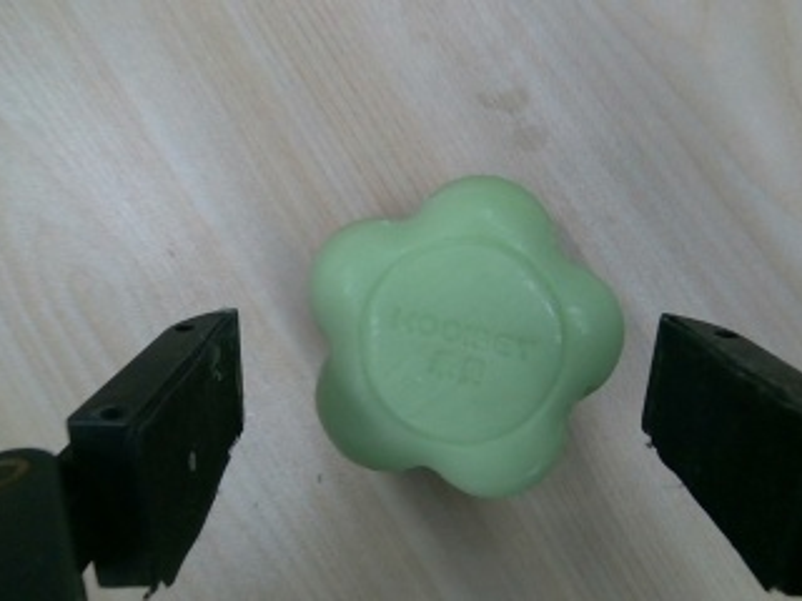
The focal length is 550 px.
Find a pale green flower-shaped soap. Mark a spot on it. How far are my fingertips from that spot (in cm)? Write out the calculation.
Where the fingertips would meet: at (433, 331), depth: about 11.2 cm
Pale green flower-shaped soap: at (469, 324), depth: about 10.1 cm
Ahead = object depth - fingertip depth = 10.1 - 11.2 = -1.1 cm
Right of the fingertips: about 0.6 cm
Down from the fingertips: about -0.2 cm
Total distance = sqrt(ahead^2 + right^2 + down^2) = sqrt((-1.1)^2 + 0.6^2 + (-0.2)^2) = 1.3 cm
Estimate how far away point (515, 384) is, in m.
0.10
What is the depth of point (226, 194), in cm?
13.7
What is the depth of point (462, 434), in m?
0.10
